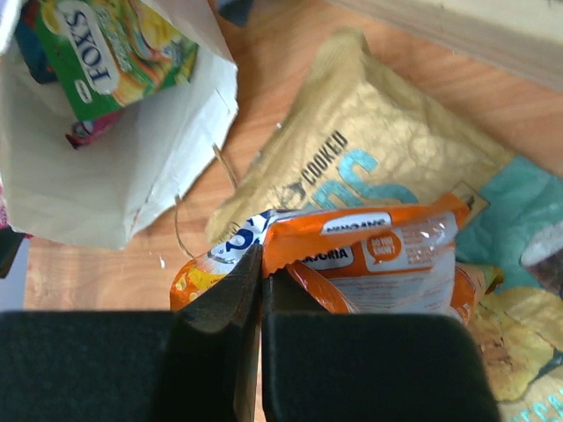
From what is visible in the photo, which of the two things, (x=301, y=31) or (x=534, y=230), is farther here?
(x=301, y=31)

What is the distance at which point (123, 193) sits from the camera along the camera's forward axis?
455 mm

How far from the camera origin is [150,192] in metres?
0.416

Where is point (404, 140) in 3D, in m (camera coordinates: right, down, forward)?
(0.072, -0.039, 0.196)

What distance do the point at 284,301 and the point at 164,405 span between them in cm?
5.5

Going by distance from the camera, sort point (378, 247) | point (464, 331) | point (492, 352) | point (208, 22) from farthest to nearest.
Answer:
point (208, 22) > point (492, 352) > point (378, 247) > point (464, 331)

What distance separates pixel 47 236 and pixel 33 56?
26.0 centimetres

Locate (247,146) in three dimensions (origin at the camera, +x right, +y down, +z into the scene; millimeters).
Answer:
(-30, -59, 323)

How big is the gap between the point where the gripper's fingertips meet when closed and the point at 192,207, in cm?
23.5

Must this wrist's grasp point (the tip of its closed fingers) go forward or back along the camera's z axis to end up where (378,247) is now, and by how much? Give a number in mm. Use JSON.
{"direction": "back", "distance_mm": 20}

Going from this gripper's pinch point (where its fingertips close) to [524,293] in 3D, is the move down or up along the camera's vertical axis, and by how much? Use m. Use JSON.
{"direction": "down", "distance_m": 0.024}

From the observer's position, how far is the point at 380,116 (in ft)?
0.658

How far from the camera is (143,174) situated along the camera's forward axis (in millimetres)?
435

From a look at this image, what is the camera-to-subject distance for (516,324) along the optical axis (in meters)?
0.169

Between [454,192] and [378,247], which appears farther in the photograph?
[454,192]

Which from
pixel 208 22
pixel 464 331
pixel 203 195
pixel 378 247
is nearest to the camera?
pixel 464 331

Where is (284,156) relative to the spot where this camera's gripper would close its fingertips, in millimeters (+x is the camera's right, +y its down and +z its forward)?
(10, -57, 96)

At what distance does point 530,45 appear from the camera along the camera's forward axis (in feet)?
0.505

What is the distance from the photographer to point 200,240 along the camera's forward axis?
35.3 cm

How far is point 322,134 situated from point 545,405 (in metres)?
0.182

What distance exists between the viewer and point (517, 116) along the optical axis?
189mm

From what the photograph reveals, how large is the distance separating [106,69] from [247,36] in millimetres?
158

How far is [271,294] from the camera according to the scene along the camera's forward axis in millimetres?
90

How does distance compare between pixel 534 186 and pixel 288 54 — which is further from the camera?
pixel 288 54

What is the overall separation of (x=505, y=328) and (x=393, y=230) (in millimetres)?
96

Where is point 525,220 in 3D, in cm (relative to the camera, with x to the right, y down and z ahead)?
(12.8, 0.6, 17.6)
